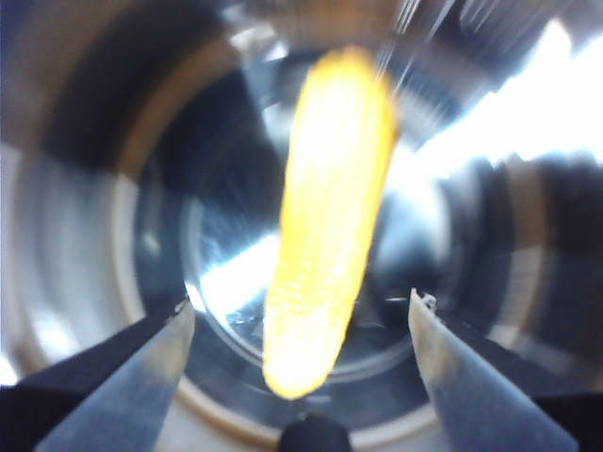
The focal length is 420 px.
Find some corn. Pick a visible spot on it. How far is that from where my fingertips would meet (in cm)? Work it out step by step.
Where the fingertips would meet: at (308, 306), depth ≈ 13.4 cm
Corn: at (331, 217), depth ≈ 16.3 cm
Forward = object depth - fingertip depth = 16.3 - 13.4 = 2.9 cm
Right of the fingertips ≈ 0.9 cm
Down from the fingertips ≈ -2.9 cm
Distance = sqrt(forward^2 + right^2 + down^2) = sqrt(2.9^2 + 0.9^2 + (-2.9)^2) = 4.2 cm
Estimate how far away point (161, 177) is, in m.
0.215
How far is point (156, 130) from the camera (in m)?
0.200
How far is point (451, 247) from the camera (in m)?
0.231
